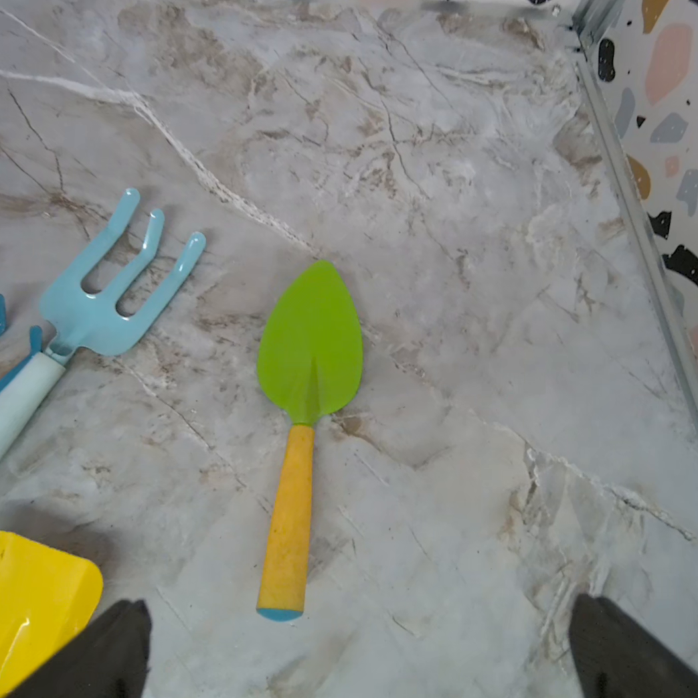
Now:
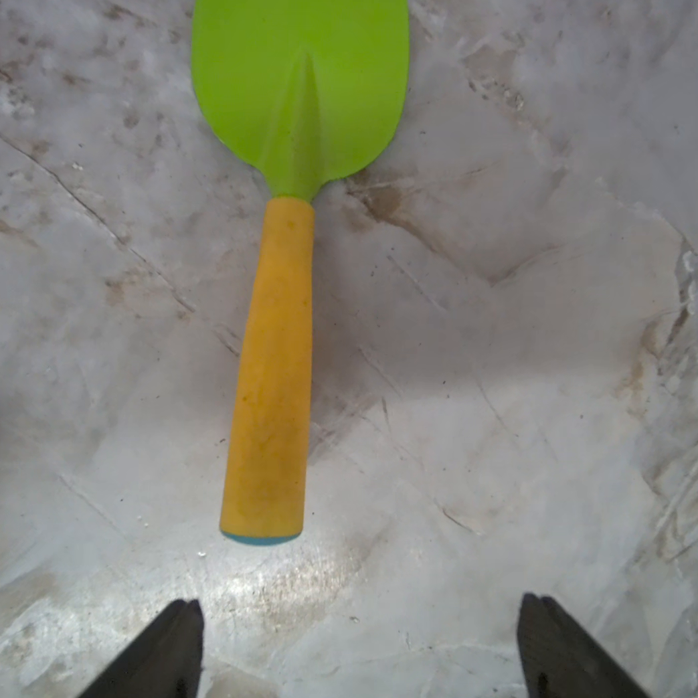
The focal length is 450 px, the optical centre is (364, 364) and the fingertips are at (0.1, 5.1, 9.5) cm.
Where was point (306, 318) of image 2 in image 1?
[309, 488]
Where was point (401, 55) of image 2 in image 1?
[359, 353]
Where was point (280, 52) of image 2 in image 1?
[299, 357]
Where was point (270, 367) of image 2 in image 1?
[290, 513]
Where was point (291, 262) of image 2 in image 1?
[302, 457]
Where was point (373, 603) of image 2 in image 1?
[347, 690]
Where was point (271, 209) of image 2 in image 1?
[292, 431]
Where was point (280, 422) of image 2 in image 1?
[294, 543]
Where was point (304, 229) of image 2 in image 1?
[309, 440]
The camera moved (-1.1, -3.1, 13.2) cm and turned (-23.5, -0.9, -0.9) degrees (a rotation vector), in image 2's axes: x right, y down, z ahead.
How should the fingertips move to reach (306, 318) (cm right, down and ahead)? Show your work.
Same point in image 1: (309, 488)
Lens distortion: small, but non-square pixels can throw off triangulation
Depth by eye ≈ 14.5 cm
Right of the camera = (x - centre x) * depth / focal length = (306 - 364) * 14.5 / 450 = -1.9 cm
Down from the camera = (y - centre y) * depth / focal length = (318 - 364) * 14.5 / 450 = -1.5 cm
Offset = (right, down, depth) - fingertips = (-1.9, -1.5, 14.5) - (0.1, 5.1, 9.5) = (-2.0, -6.6, 5.0) cm
Between the fingers? no
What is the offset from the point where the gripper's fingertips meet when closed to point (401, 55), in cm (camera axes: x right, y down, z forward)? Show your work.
Same point in image 1: (359, 353)
Lens distortion: small, but non-square pixels can throw off triangulation
Depth by eye ≈ 15.4 cm
Right of the camera ≈ 1.3 cm
Down from the camera ≈ -9.9 cm
Offset = (right, down, depth) - fingertips = (1.3, -9.9, 15.4) - (0.1, 5.1, 9.5) = (1.2, -15.0, 5.9) cm
Between the fingers? no
